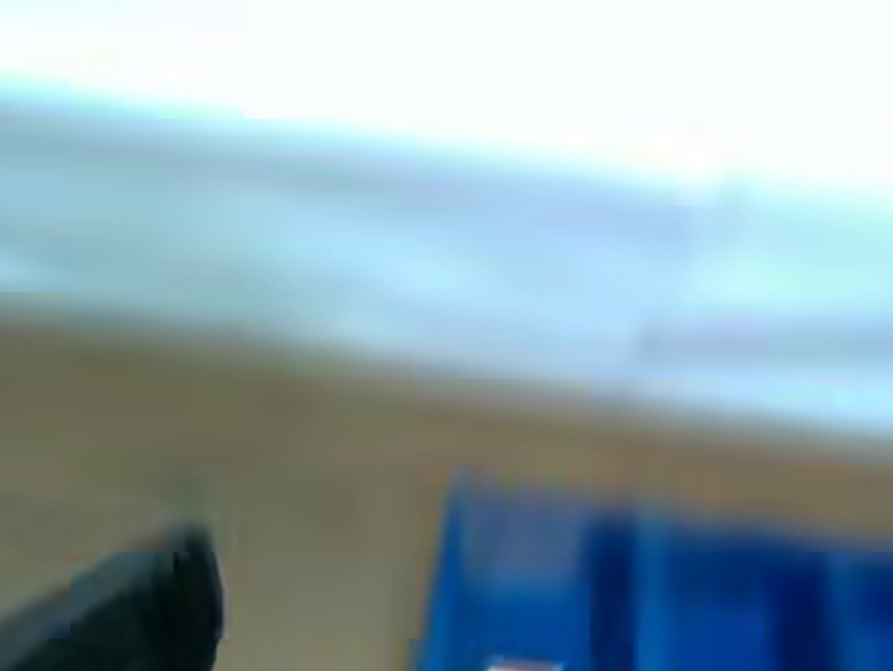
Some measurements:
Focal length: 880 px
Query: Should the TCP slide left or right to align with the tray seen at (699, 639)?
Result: Right.
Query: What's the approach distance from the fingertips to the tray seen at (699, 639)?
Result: Roughly 27.0 centimetres.
